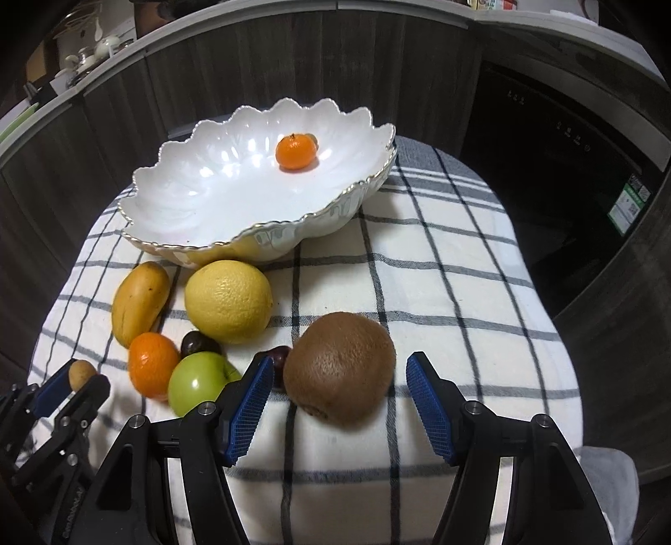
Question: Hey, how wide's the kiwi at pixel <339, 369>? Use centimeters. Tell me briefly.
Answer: Something like 5.1cm.

